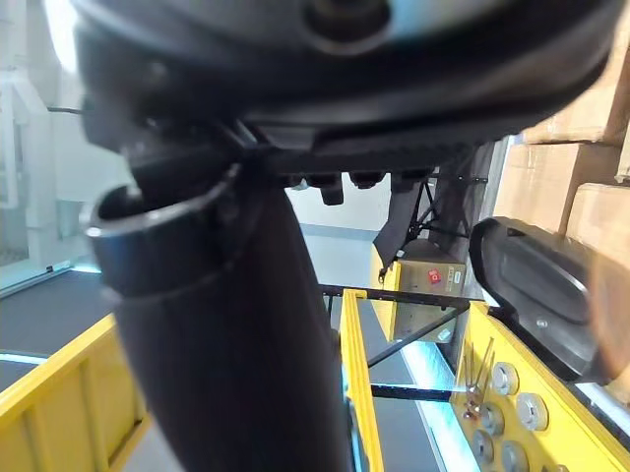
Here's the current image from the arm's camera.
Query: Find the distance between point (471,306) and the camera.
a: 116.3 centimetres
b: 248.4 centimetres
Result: a
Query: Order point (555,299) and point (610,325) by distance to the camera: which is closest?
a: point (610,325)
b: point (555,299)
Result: a
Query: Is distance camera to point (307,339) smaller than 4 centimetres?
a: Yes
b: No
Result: b
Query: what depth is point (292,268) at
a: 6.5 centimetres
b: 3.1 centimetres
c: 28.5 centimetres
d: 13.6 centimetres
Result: a
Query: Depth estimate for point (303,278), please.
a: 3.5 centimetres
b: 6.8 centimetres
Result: b
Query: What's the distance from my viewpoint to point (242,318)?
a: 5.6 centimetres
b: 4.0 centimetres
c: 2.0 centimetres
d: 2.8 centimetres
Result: a
